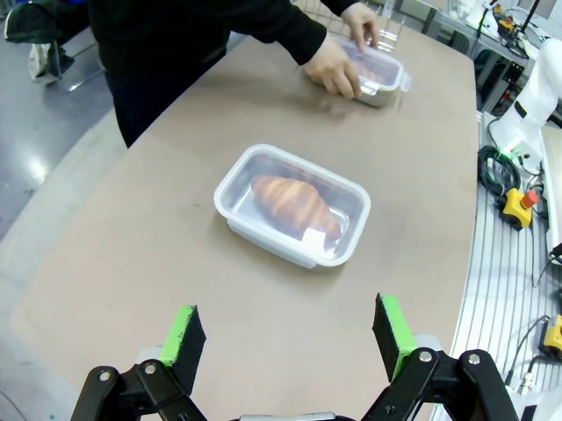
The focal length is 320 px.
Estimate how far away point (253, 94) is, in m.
0.594
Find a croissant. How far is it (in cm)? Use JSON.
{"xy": [295, 205], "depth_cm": 46.9}
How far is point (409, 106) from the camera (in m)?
0.651
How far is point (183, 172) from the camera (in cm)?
48.6
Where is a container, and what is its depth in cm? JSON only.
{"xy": [262, 210], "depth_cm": 47.2}
